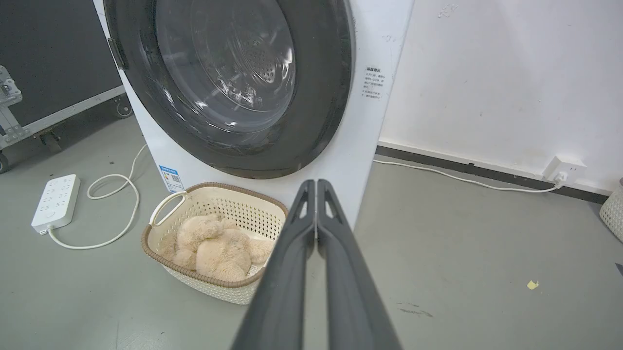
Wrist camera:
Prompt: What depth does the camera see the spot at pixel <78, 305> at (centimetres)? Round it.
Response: 52 cm

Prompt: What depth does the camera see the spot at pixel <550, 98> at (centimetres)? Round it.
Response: 73 cm

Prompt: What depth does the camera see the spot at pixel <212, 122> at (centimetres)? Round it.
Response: 54 cm

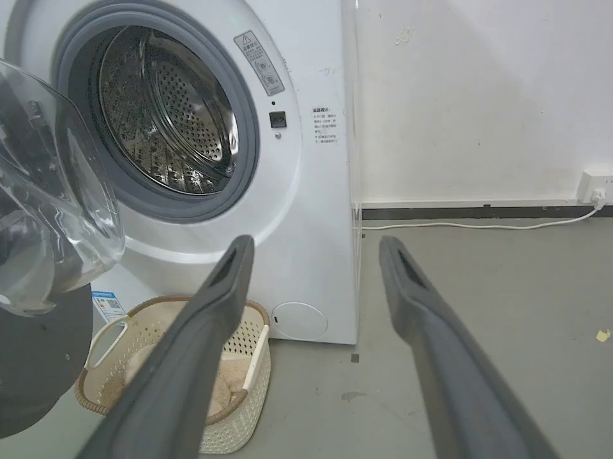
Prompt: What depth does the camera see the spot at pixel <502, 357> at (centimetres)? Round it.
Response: 61 cm

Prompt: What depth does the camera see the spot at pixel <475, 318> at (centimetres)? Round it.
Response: 69 cm

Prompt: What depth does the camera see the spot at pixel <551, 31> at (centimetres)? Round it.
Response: 72 cm

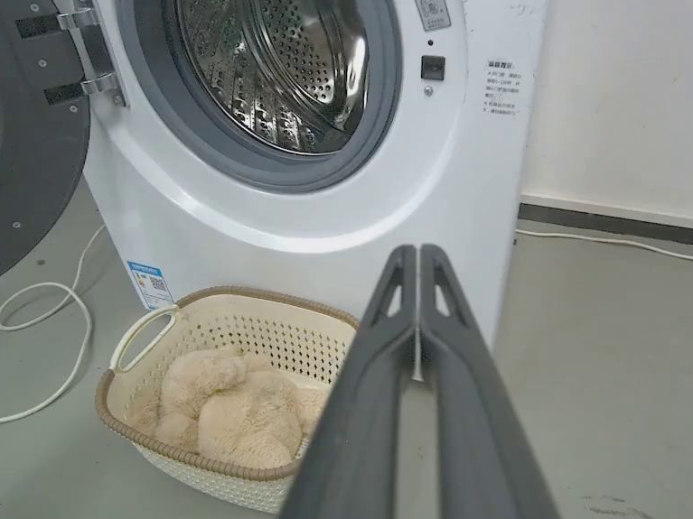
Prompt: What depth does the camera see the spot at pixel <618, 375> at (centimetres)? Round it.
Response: 67 cm

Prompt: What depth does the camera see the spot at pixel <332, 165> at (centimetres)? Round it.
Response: 51 cm

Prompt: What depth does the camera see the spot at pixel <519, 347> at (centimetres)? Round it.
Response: 73 cm

